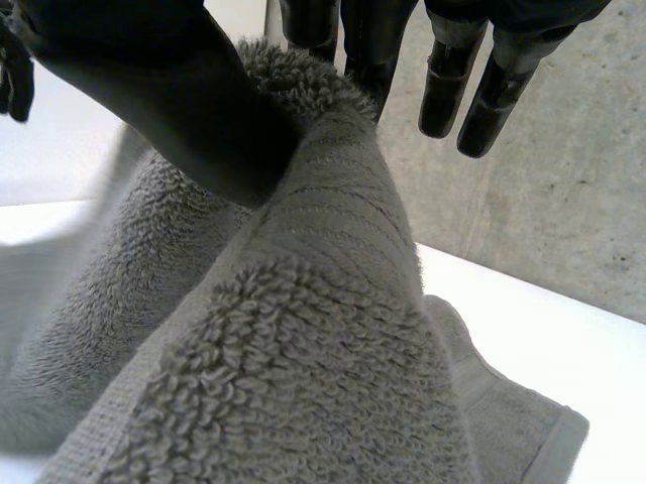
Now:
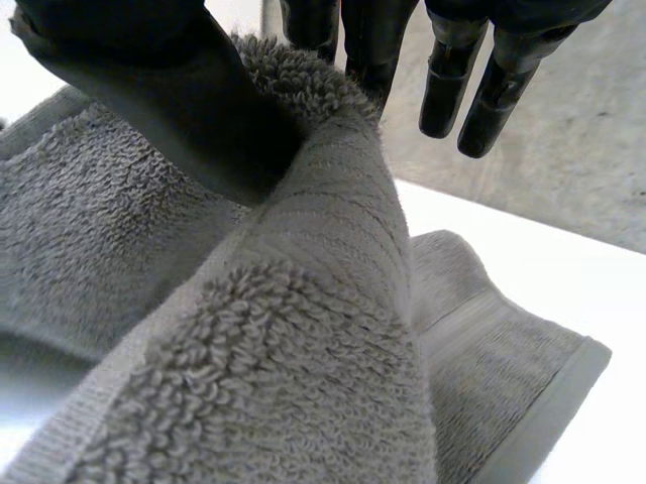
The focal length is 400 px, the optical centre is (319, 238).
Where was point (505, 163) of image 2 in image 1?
[492, 222]
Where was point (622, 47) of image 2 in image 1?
[598, 123]
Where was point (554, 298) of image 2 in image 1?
[539, 365]
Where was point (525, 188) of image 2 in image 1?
[511, 247]
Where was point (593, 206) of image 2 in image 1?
[576, 268]
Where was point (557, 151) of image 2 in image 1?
[541, 214]
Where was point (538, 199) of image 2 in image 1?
[524, 258]
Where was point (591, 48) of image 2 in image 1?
[571, 122]
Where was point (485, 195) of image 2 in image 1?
[472, 252]
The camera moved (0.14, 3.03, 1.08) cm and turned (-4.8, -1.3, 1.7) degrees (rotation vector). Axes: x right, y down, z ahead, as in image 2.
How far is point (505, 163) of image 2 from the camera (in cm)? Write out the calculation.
Match in image 1: (492, 222)
Lens distortion: small
With the camera's turn undone = (492, 222) rotated by (4.8, 1.3, -1.7) degrees = (503, 183)
Shift in y = 183 - 163 = 20 px
Pixels from centre = 183 - 238 = -55 px
Depth = (focal length × move down - pixels from centre × move ahead) / shift = (400 × 3.03 - (-55) × 1.08) / 20 = (1212 - (-59.4)) / 20 = 1271.4 / 20 = 63.6 cm
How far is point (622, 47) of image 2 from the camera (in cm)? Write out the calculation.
Match in image 1: (598, 123)
Lens distortion: small
With the camera's turn undone = (598, 123) rotated by (4.8, 1.3, -1.7) degrees = (616, 75)
Shift in y = 75 - 47 = 28 px
Pixels from centre = 75 - 238 = -163 px
Depth = (focal length × move down - pixels from centre × move ahead) / shift = (400 × 3.03 - (-163) × 1.08) / 28 = (1212 - (-176.04)) / 28 = 1388.04 / 28 = 49.6 cm
